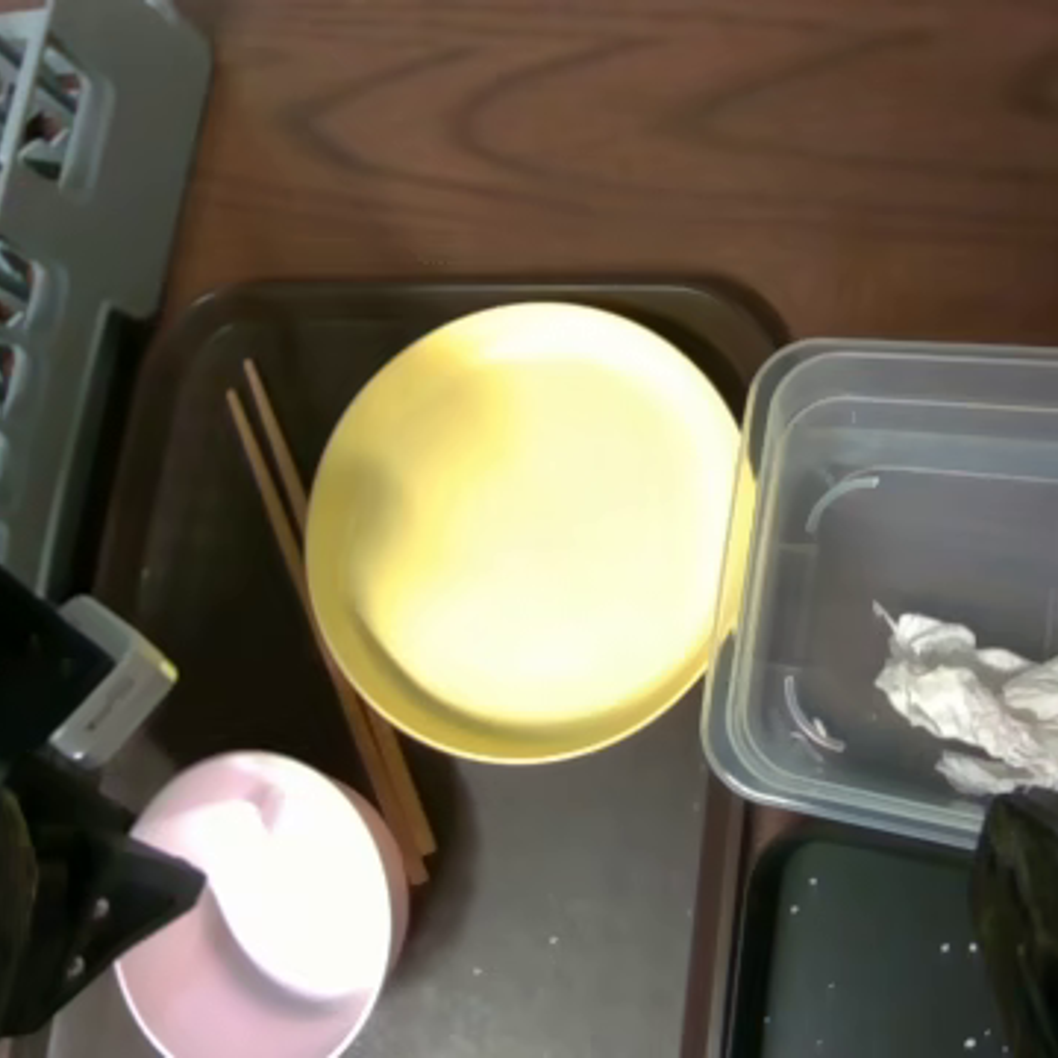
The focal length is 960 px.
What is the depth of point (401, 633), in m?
0.405
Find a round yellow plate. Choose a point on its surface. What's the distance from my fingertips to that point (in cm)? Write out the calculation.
Where the fingertips would meet: pixel (486, 875), depth ≈ 9.5 cm
Round yellow plate: pixel (518, 509), depth ≈ 40.0 cm
Ahead = object depth − fingertip depth = 40.0 − 9.5 = 30.5 cm
Right of the fingertips ≈ 1.3 cm
Down from the fingertips ≈ -4.1 cm
Straight-line distance = √(ahead² + right² + down²) = √(30.5² + 1.3² + (-4.1)²) = 30.8 cm
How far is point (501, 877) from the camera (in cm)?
37.0
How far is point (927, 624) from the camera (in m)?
0.328
